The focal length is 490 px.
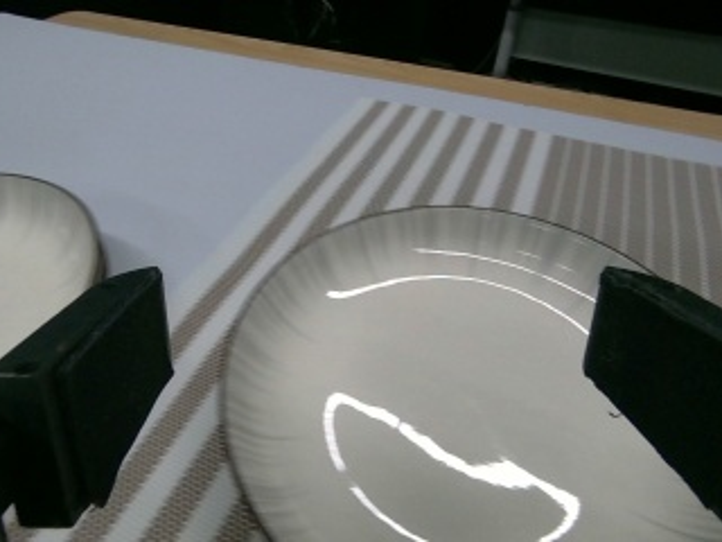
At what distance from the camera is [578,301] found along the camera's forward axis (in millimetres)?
233

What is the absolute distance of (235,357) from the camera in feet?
0.616

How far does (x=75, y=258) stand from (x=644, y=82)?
166.1 centimetres

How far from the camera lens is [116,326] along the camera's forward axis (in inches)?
2.75

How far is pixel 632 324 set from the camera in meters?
0.088

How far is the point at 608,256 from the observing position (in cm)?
23.7

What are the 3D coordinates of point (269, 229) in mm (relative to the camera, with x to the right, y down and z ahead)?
(-52, -24, 275)

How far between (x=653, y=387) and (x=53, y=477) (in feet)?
0.294

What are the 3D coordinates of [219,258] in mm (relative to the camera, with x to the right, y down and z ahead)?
(-75, -7, 256)

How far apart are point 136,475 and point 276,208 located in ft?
0.532

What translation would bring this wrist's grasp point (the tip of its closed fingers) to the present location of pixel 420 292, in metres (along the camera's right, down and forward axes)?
(0.026, 0.004, 0.129)

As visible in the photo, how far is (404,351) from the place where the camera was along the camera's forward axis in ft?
0.708

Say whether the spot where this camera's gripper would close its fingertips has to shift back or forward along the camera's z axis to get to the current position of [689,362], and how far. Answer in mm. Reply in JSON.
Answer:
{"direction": "back", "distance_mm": 37}

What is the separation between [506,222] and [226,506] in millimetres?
179

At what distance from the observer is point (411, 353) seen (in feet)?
0.704

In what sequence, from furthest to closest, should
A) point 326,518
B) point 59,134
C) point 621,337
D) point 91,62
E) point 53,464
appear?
1. point 91,62
2. point 59,134
3. point 326,518
4. point 621,337
5. point 53,464

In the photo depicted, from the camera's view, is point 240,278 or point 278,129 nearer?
point 240,278

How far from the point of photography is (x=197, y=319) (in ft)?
0.743

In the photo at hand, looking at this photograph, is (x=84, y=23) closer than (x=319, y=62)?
No

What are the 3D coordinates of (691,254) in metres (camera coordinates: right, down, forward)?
(0.173, -0.009, 0.265)

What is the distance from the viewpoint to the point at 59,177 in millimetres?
309

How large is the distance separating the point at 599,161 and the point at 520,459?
0.225 meters

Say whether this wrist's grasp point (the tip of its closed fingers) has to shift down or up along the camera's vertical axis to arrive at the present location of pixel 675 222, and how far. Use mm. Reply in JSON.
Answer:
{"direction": "up", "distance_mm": 34}

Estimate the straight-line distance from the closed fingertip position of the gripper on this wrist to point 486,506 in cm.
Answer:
10.2

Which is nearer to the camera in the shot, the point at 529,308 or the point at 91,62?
the point at 529,308

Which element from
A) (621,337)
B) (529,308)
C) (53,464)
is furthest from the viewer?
(529,308)

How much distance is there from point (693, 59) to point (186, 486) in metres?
1.676
